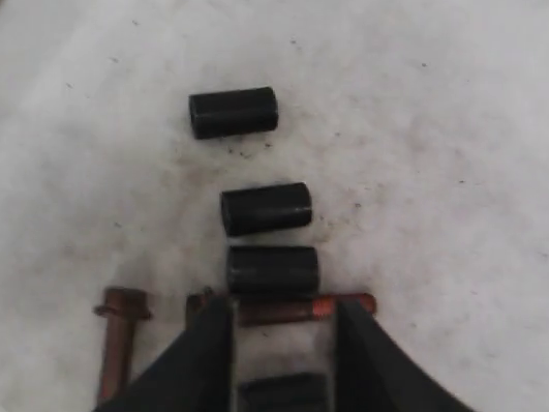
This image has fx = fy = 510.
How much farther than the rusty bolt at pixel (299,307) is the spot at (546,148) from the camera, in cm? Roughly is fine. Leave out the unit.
4
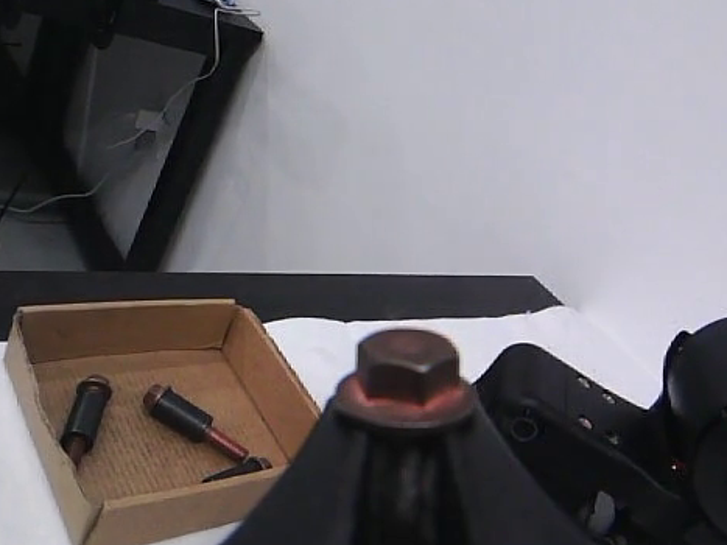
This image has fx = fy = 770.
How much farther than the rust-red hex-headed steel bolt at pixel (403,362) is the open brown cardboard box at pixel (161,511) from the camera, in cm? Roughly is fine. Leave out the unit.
31
